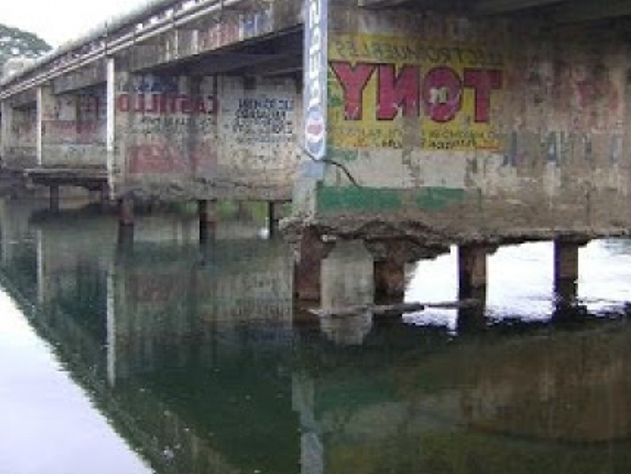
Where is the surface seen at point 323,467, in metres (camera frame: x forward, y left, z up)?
(8.63, -0.07, -1.95)

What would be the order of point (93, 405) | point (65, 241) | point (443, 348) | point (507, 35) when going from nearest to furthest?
1. point (93, 405)
2. point (443, 348)
3. point (507, 35)
4. point (65, 241)

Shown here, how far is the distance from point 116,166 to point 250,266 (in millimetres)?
7567

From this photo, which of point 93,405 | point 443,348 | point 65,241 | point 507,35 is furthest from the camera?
point 65,241

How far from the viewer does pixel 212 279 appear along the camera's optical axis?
19.8 m

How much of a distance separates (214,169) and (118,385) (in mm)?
17429

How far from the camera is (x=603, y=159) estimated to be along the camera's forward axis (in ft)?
56.1

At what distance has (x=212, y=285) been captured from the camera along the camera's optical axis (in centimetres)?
1906

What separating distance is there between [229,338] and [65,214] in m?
22.1

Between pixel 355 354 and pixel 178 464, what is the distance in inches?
188

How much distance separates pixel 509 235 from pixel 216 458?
27.6 feet

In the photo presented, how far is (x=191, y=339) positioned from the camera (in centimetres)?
1406

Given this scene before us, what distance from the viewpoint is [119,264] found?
21866 millimetres

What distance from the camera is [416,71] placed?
15.1m

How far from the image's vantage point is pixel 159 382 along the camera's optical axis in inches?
458

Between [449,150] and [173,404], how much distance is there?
22.3 feet

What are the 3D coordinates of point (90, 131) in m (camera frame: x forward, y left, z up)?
(40.27, 9.03, 4.24)

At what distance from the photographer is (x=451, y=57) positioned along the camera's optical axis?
15.4 metres

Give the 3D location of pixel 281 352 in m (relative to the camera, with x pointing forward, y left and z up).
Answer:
(13.16, 0.45, -1.50)

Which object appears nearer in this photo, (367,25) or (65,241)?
(367,25)

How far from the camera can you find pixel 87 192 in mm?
43903

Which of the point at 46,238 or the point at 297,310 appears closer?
the point at 297,310

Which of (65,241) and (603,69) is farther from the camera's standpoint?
(65,241)
